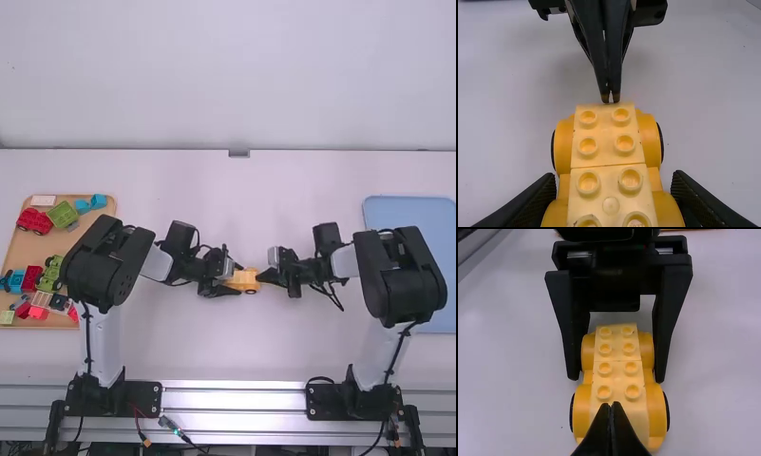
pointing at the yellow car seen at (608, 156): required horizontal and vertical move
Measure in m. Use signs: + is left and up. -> 0.003, 0.021
